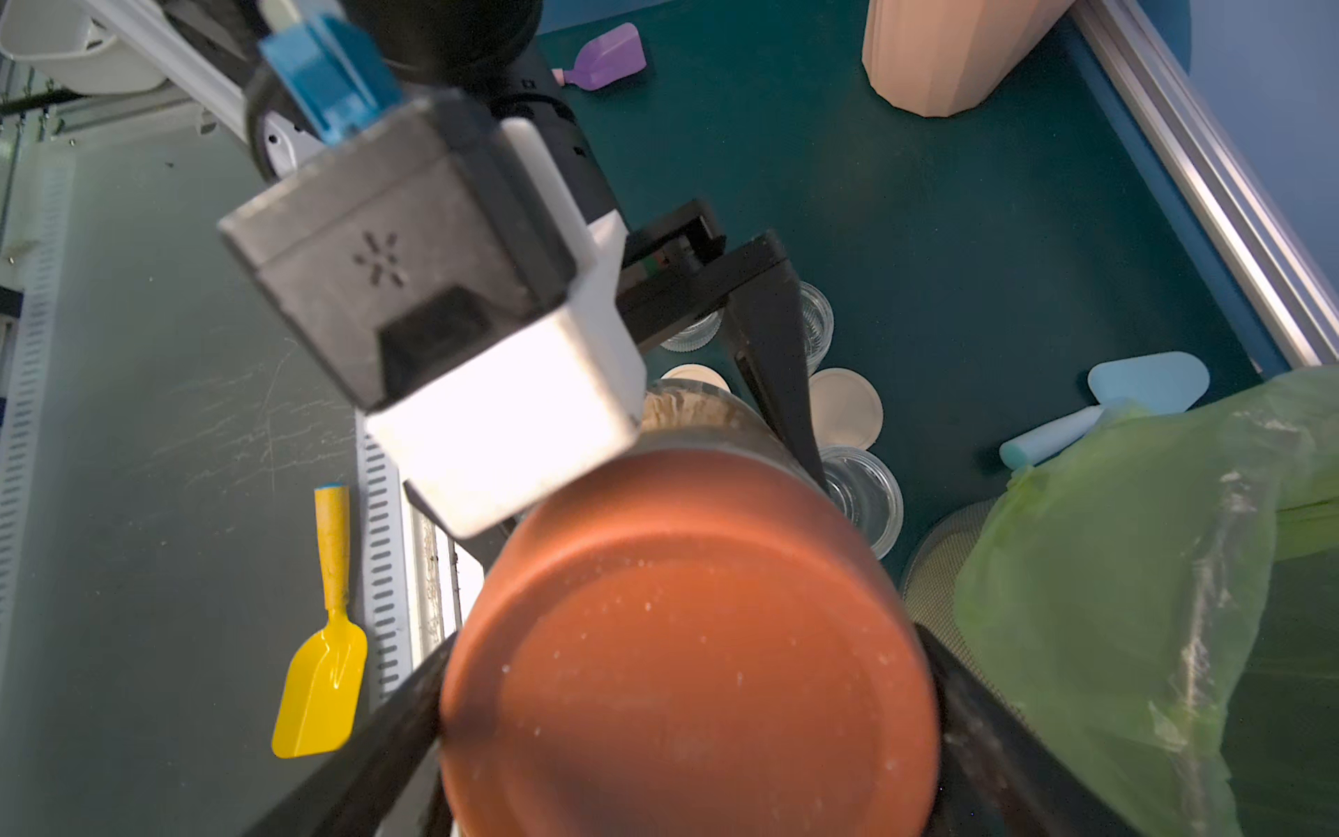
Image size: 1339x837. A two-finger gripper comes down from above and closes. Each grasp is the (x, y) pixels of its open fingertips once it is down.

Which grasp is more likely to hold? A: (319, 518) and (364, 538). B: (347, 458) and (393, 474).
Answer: A

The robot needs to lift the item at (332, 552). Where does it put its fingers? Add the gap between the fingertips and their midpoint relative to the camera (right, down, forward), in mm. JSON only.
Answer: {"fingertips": [[316, 546], [365, 541]], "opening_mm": 49, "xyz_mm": [-312, 135, 443]}

